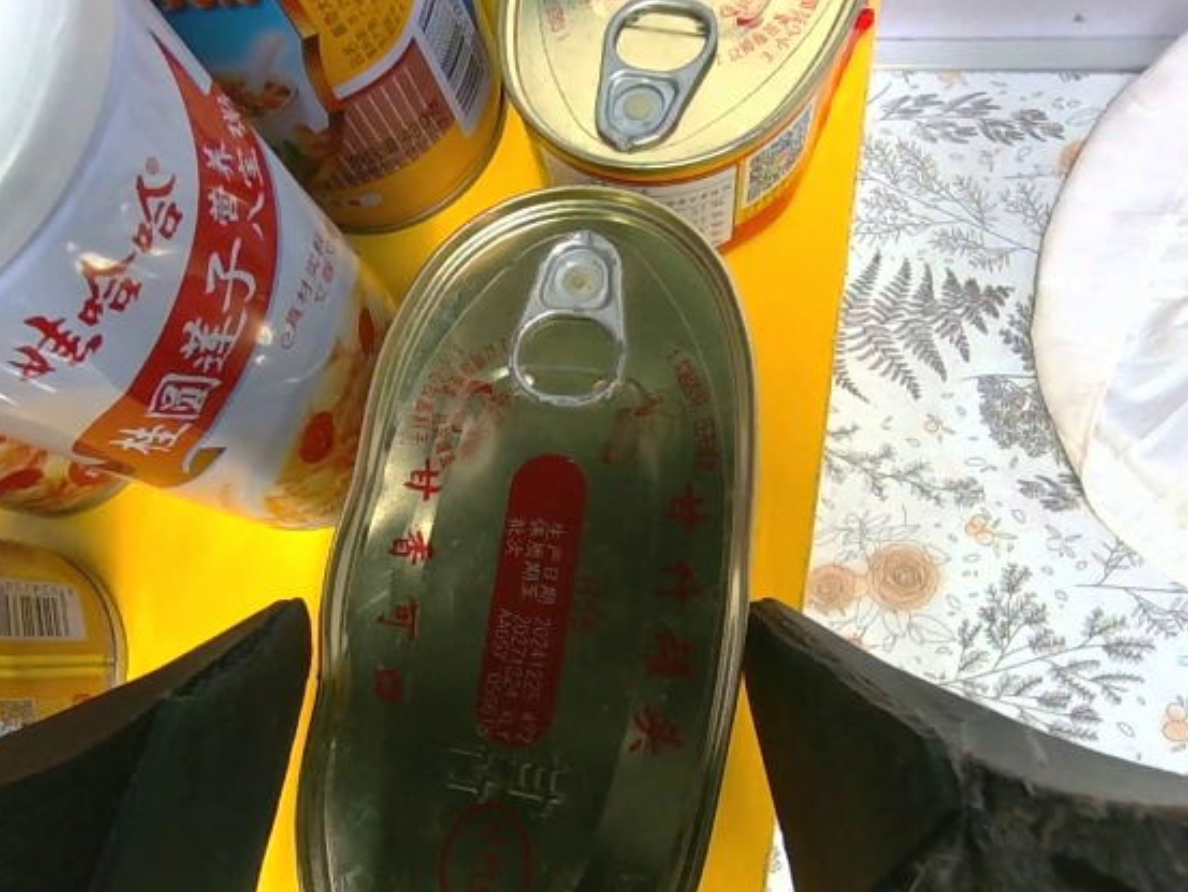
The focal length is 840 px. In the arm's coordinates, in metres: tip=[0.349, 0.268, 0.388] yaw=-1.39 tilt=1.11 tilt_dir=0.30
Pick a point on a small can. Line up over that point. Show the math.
Small can: pixel (686, 99)
Going straight down, the gripper lands at: (525, 613)
Error right in the picture ≈ 0.032 m
Error up in the picture ≈ 0.093 m
Picture right, in the arm's axes = (cos(yaw), sin(yaw)) = (cos(-1.39), sin(-1.39)) = (0.180, -0.984)
Picture up, in the arm's axes = (-sin(yaw), cos(yaw)) = (0.984, 0.180)
Move = error right × picture right + error up × picture up = 0.032 × (0.180, -0.984) + 0.093 × (0.984, 0.180) = (0.097, -0.015) m
Goal = tip + move = (0.349, 0.268) + (0.097, -0.015) = (0.446, 0.253) m
Distance to move = √(0.097² + (-0.015)²) = 0.098 m
Lined up already (within 0.02 m)? 0.098 ≥ 0.02, so no
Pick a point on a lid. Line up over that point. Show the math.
Lid: pixel (533, 615)
Going straight down, the gripper lands at: (525, 613)
Error right in the picture ≈ 0.005 m
Error up in the picture ≈ -0.002 m
Picture right, in the arm's axes = (cos(yaw), sin(yaw)) = (cos(-1.39), sin(-1.39)) = (0.180, -0.984)
Picture up, in the arm's axes = (-sin(yaw), cos(yaw)) = (0.984, 0.180)
Move = error right × picture right + error up × picture up = 0.005 × (0.180, -0.984) + (-0.002) × (0.984, 0.180) = (-0.001, -0.005) m
Goal = tip + move = (0.349, 0.268) + (-0.001, -0.005) = (0.348, 0.263) m
Distance to move = √((-0.001)² + (-0.005)²) = 0.005 m
Lined up already (within 0.02 m)? 0.005 < 0.02, so yes
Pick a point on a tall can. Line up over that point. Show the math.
Tall can: pixel (89, 271)
Going straight down, the gripper lands at: (525, 613)
Error right in the picture ≈ -0.034 m
Error up in the picture ≈ 0.034 m
Picture right, in the arm's axes = (cos(yaw), sin(yaw)) = (cos(-1.39), sin(-1.39)) = (0.180, -0.984)
Picture up, in the arm's axes = (-sin(yaw), cos(yaw)) = (0.984, 0.180)
Move = error right × picture right + error up × picture up = -0.034 × (0.180, -0.984) + 0.034 × (0.984, 0.180) = (0.027, 0.040) m
Goal = tip + move = (0.349, 0.268) + (0.027, 0.040) = (0.376, 0.308) m
Distance to move = √(0.027² + 0.040²) = 0.048 m
Lined up already (within 0.02 m)? 0.048 ≥ 0.02, so no
